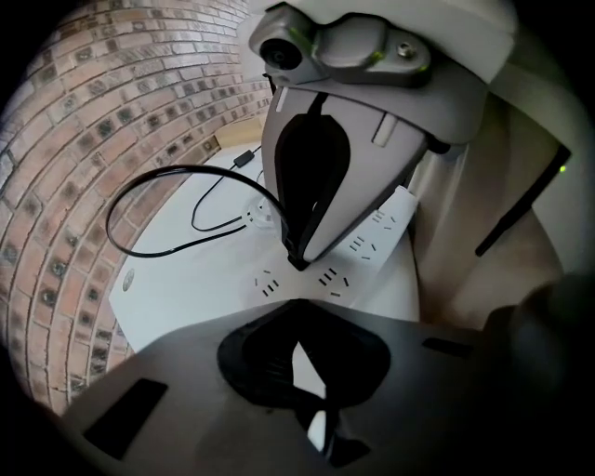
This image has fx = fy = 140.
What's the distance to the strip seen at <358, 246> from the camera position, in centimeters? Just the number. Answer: 13.7
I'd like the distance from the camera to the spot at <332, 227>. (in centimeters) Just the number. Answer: 9.3
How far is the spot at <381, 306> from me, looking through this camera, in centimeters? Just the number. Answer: 12.1
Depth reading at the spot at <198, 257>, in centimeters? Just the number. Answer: 19.4
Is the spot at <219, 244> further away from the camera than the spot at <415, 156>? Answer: Yep.
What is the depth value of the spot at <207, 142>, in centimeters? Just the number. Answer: 45.6
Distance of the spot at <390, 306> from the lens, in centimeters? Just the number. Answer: 11.9
